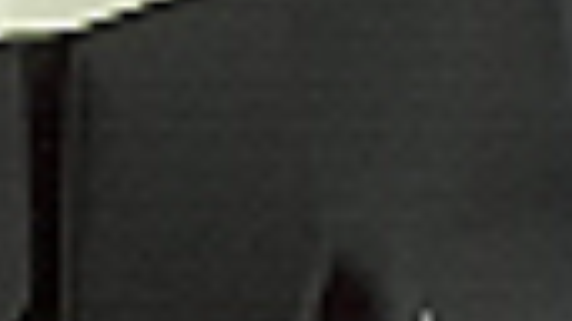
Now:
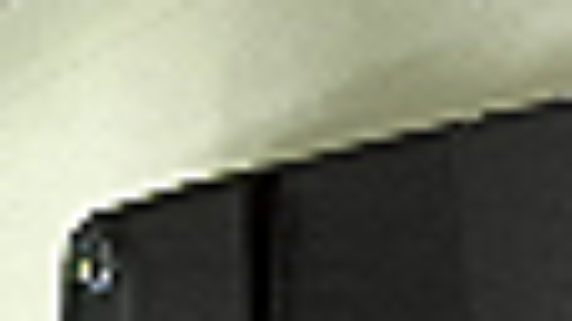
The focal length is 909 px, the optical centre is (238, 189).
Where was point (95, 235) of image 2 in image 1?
out of view
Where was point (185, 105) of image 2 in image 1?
out of view
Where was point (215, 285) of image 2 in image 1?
out of view
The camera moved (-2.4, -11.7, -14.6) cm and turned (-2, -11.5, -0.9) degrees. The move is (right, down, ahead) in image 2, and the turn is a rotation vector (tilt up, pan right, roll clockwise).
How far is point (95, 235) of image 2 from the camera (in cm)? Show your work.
Match in image 1: out of view, so can't triangulate
Depth by eye ≈ 85.6 cm
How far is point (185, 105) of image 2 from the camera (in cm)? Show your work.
Match in image 1: out of view, so can't triangulate
Depth by eye ≈ 115.7 cm
